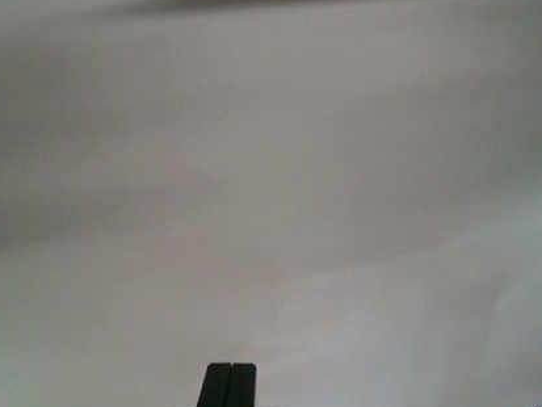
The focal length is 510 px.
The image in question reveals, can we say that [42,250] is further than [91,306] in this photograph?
No

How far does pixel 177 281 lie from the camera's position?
44.6 centimetres

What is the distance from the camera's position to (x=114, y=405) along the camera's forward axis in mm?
508

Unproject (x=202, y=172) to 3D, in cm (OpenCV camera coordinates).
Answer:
(-5.3, -2.4, 39.7)

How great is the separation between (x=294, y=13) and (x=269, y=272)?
228mm

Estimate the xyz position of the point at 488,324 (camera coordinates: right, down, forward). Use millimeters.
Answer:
(257, 143, 603)

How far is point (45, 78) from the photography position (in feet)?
1.079

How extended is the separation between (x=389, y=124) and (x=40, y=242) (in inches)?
11.55

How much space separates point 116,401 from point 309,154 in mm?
315

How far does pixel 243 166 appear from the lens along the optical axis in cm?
40.3

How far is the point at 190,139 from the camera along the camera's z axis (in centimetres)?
38.0

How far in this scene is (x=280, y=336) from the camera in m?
0.518

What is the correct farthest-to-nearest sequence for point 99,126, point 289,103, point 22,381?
point 22,381 > point 289,103 > point 99,126

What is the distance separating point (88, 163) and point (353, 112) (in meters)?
0.206

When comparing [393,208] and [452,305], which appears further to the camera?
[452,305]

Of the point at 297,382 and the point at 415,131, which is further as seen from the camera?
the point at 297,382

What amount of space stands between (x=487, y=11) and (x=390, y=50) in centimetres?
8.3

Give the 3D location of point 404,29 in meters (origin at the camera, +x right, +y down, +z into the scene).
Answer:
(0.100, -0.130, 0.378)

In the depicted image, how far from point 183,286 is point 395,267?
21.1cm

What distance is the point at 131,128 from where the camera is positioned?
1.190ft

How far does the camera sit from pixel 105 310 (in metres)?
0.442

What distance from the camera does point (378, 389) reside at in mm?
613

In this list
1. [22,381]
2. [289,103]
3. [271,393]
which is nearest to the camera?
[289,103]
